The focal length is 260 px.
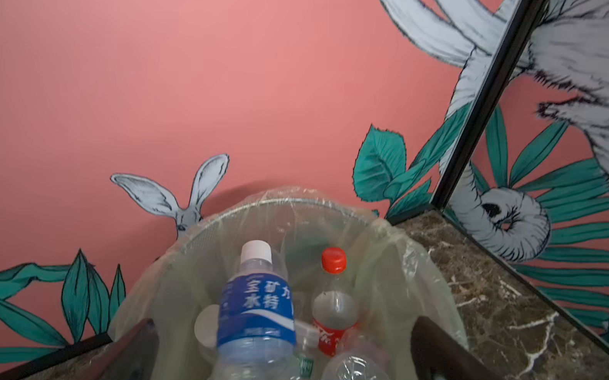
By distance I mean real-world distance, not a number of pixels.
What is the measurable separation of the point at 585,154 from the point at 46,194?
87.1 cm

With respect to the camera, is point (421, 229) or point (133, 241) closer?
point (133, 241)

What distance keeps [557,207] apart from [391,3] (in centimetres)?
51.2

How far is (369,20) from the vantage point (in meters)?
0.406

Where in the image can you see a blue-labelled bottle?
(255,320)

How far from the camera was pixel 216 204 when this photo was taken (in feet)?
1.473

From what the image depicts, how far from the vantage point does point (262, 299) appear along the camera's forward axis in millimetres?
207

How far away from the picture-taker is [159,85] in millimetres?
311

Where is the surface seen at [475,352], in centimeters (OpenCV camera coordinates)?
(29.4, 26.5, 48.9)

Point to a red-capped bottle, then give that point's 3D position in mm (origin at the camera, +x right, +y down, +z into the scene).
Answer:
[334,307], at (35, 138, 335)

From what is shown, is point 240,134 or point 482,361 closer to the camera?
point 240,134

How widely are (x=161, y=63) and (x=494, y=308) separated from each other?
2.303 ft

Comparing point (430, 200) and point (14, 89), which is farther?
point (430, 200)

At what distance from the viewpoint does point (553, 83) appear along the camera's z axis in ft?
1.732

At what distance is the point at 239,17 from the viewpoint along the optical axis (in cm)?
31.6

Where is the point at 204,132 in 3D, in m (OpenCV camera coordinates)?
(-0.149, -0.080, 0.371)

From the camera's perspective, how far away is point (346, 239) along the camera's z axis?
32.8cm

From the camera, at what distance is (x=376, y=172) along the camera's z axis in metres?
0.618

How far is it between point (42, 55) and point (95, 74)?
1.81 inches
